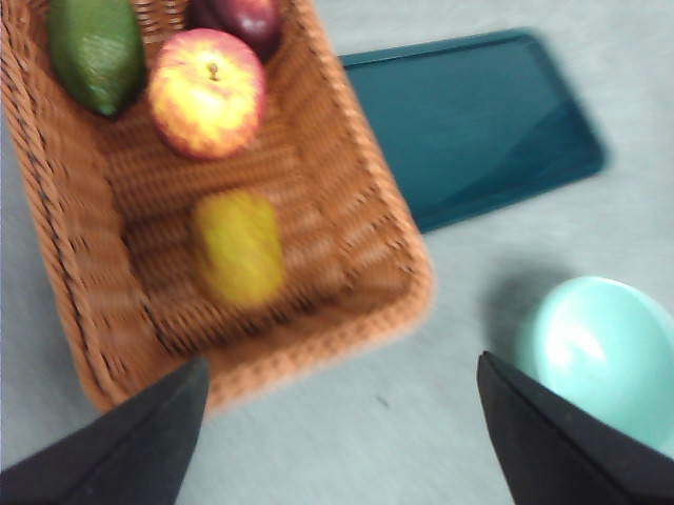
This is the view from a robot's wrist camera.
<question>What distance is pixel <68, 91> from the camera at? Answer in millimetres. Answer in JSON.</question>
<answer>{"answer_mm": 292}</answer>
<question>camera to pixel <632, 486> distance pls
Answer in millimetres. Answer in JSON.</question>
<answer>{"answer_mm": 68}</answer>
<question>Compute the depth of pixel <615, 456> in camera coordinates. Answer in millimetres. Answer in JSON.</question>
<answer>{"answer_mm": 75}</answer>
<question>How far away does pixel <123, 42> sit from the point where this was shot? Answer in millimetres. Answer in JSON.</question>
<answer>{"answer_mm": 289}</answer>
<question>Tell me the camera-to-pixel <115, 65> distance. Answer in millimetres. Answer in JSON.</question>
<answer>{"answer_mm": 287}</answer>
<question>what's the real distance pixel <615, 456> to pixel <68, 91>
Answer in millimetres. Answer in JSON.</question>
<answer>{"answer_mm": 329}</answer>
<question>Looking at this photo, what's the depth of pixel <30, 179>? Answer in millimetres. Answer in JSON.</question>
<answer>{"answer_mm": 247}</answer>
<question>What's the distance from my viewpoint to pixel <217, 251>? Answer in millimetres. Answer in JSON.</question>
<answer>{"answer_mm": 267}</answer>
